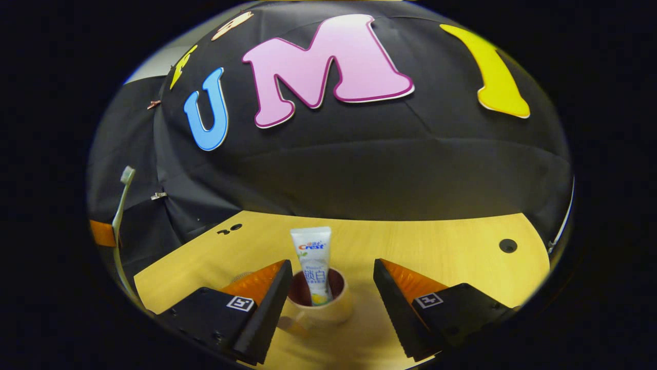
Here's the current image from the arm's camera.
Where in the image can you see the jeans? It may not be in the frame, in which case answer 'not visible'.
not visible
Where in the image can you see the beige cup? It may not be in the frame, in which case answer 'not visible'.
(322, 307)
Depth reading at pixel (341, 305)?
14.6 cm
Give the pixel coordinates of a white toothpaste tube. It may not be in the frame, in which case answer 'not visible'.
(313, 256)
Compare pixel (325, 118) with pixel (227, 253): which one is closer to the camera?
pixel (325, 118)
